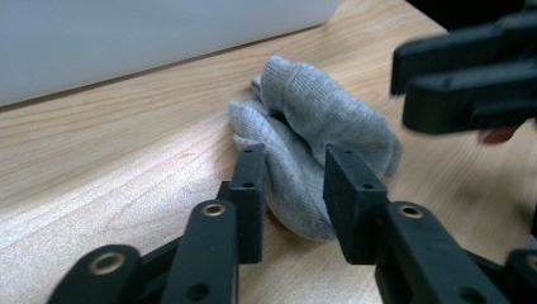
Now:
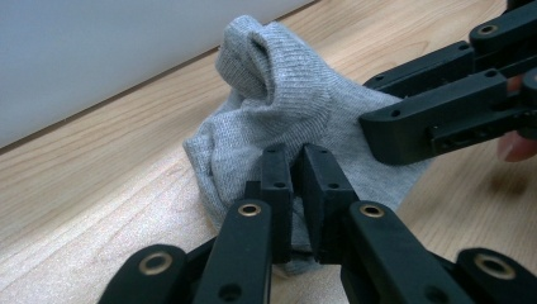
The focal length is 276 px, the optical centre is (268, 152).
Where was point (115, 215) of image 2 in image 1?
[127, 188]
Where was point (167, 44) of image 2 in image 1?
[189, 36]
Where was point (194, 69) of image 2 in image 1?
[205, 64]
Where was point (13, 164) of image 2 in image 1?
[19, 122]
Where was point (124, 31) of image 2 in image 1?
[159, 15]
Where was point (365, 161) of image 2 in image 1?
moved
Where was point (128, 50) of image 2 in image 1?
[156, 33]
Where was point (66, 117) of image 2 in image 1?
[80, 85]
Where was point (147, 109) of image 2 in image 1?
[160, 93]
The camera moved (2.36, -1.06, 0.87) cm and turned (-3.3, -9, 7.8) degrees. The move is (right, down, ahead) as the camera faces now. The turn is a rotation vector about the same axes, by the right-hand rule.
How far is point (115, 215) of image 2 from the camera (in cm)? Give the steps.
In image 1: (127, 188)
Lens distortion: small
With the camera's turn undone = (127, 188) rotated by (3.3, 9, -7.8) degrees = (183, 185)
Disparity in x = 183 − 115 = 68 px
Pixels from centre = 183 − 268 = -85 px
Depth = (focal length × move right − pixels from centre × move ahead) ÷ disparity = (276 × 2.36 − (-85) × 0.87) ÷ 68 = (651.36 − (-73.95)) ÷ 68 = 725.31 ÷ 68 = 10.7 cm
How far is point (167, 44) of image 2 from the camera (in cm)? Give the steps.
In image 1: (189, 36)
Lens distortion: small
With the camera's turn undone = (189, 36) rotated by (3.3, 9, -7.8) degrees = (217, 30)
Disparity in x = 217 − 167 = 50 px
Pixels from centre = 217 − 268 = -51 px
Depth = (focal length × move right − pixels from centre × move ahead) ÷ disparity = (276 × 2.36 − (-51) × 0.87) ÷ 50 = (651.36 − (-44.37)) ÷ 50 = 695.73 ÷ 50 = 13.9 cm
